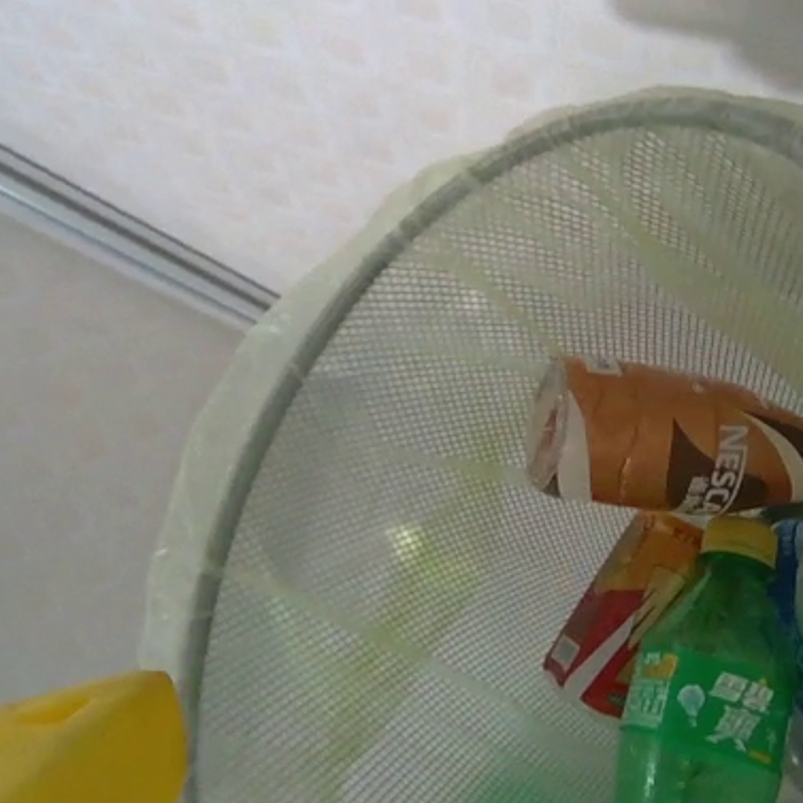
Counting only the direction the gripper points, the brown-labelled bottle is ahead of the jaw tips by 21.4 centimeters.
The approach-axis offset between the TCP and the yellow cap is 21.1 centimeters.
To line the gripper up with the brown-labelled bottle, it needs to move 6.7 centimeters to the right.
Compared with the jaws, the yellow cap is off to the right.
